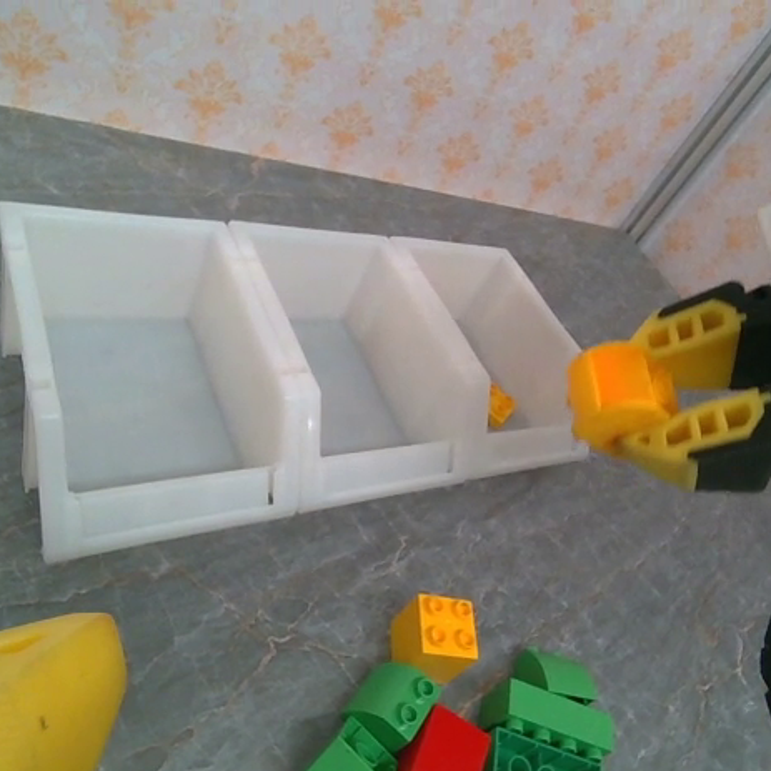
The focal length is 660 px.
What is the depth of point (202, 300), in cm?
41.9
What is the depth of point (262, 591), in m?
0.34
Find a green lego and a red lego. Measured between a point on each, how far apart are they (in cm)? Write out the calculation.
Green lego: at (395, 698), depth ≈ 30.9 cm
Red lego: at (443, 761), depth ≈ 29.6 cm
Gap in the image plane ≈ 3.2 cm
Depth gap = 30.9 - 29.6 = 1.3 cm
Straight-line distance = √(gap in the image plane² + depth gap²) = √(3.2² + 1.3²) = 3.5 cm
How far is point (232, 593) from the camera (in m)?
0.34
